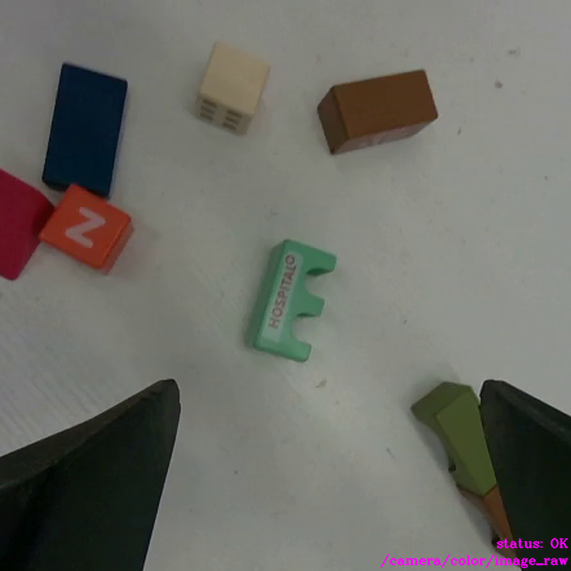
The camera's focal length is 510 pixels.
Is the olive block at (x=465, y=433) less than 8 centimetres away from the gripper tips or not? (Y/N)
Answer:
N
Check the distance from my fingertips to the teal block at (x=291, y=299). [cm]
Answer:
Around 11.5 centimetres
